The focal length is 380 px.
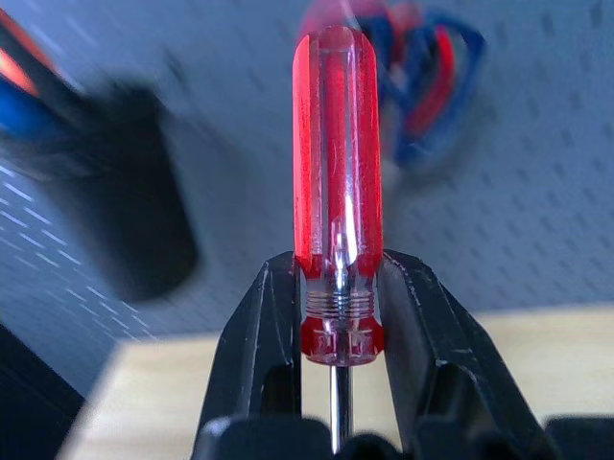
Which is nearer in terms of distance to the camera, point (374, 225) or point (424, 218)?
point (374, 225)

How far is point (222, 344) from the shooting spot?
0.070 m

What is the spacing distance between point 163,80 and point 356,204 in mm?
195

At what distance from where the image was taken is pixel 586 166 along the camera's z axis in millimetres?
246

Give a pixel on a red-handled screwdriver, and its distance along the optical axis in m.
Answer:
(335,192), 0.098 m

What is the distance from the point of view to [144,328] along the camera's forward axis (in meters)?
0.422

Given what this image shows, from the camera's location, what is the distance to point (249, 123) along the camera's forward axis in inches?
9.75

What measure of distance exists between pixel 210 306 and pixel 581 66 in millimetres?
348

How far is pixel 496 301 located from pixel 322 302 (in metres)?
0.295

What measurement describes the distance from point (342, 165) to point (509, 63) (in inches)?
6.72

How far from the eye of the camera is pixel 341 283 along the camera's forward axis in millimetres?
94

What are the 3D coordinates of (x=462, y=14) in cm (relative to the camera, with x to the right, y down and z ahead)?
(8.1, -11.3, 19.5)

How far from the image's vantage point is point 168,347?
16.18 inches

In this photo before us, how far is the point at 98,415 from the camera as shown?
1.217 feet

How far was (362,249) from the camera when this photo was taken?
9.5cm

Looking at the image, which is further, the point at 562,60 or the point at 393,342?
the point at 562,60

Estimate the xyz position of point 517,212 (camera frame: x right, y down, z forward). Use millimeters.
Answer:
(154, -14, 274)

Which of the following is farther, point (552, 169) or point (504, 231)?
point (504, 231)
